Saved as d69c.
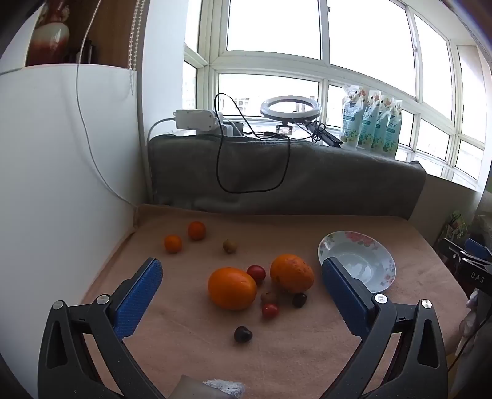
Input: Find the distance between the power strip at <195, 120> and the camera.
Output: 0.411 m.
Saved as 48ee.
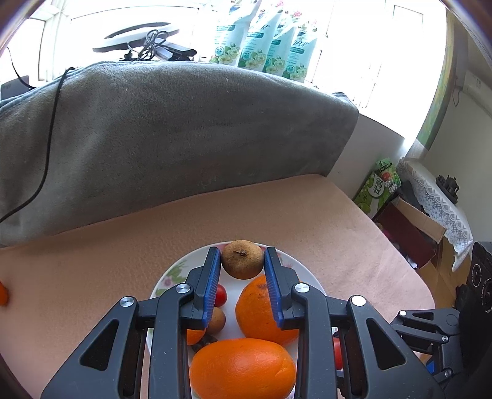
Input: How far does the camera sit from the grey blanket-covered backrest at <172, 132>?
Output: 0.173 m.
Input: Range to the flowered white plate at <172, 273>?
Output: 0.163 m.
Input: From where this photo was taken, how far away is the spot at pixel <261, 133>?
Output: 0.244 m.
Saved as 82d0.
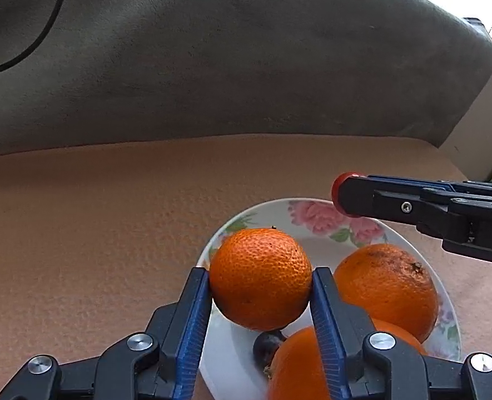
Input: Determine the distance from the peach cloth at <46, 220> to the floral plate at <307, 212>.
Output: 0.182 m.
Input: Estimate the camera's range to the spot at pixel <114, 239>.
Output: 0.210 m.
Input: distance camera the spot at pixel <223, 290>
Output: 0.109 m.
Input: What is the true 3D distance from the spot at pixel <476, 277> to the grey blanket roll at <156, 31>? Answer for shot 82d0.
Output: 0.345 m.
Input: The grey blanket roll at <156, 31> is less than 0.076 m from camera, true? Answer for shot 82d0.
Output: No.
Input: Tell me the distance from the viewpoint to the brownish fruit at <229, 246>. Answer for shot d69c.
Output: 0.366 m.
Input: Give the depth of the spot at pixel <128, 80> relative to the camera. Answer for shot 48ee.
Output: 0.120 m.
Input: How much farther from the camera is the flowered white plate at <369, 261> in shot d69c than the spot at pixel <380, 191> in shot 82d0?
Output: 0.179 m.
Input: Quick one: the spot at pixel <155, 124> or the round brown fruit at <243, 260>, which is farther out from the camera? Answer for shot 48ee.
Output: The spot at pixel <155, 124>.
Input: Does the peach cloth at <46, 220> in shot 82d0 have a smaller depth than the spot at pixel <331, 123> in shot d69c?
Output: Yes.
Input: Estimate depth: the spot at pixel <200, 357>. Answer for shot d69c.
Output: 0.185 m.
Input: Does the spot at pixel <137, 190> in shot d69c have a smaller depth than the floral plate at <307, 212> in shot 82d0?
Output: No.
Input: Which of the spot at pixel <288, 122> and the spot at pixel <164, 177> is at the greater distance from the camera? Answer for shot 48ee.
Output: The spot at pixel <288, 122>.
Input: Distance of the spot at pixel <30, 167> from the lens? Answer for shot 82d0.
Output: 0.220 m.
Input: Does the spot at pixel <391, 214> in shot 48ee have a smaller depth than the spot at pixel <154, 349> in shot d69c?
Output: No.
